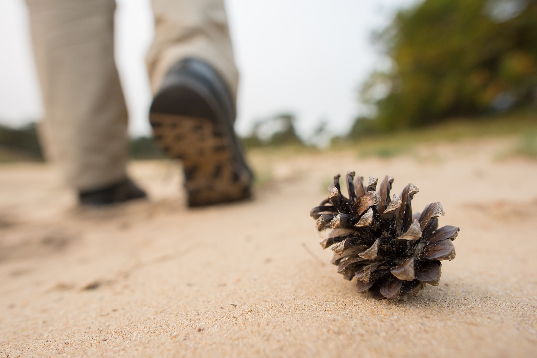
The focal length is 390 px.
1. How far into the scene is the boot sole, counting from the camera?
approx. 53.2 centimetres
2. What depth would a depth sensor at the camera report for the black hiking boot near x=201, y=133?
approx. 50.4 centimetres
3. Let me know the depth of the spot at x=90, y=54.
approx. 57.5 centimetres
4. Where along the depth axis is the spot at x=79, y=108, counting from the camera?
approx. 58.2 centimetres
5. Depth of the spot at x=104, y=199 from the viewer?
approx. 64.8 centimetres
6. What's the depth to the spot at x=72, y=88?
approx. 57.7 centimetres
